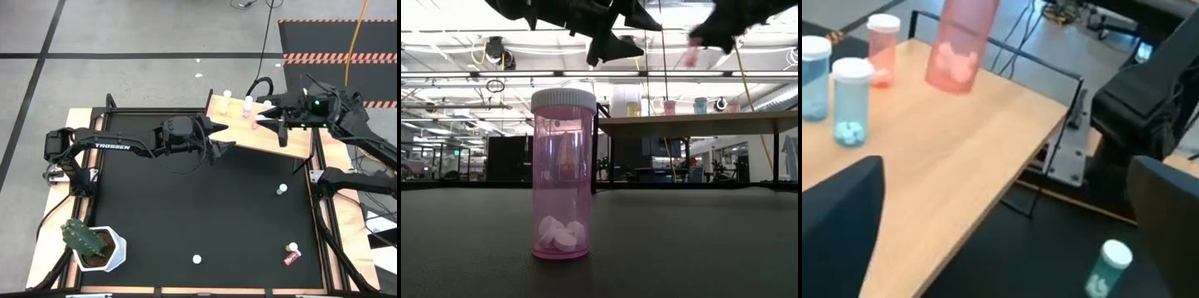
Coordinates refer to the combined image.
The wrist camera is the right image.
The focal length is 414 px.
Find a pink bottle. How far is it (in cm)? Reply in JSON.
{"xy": [963, 19], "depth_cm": 18.0}
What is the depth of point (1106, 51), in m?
3.163
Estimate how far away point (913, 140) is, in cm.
32.1
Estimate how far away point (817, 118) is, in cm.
31.8
